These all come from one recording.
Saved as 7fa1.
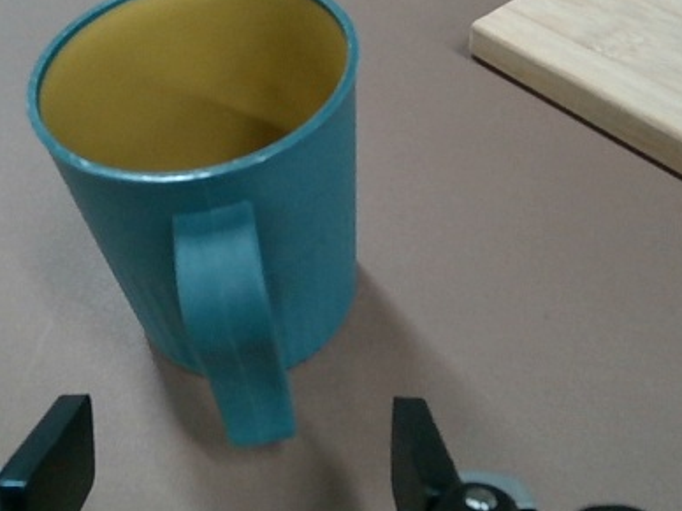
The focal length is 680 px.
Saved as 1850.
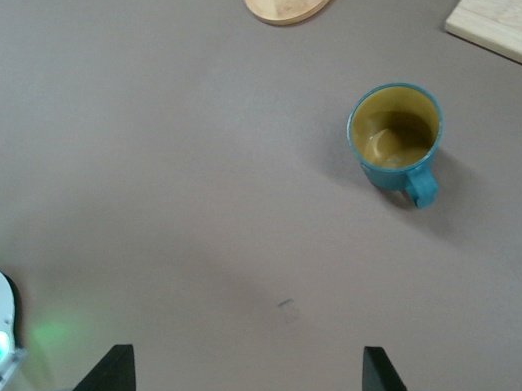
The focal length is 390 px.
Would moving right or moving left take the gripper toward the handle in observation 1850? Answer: right
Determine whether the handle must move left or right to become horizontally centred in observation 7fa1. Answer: right
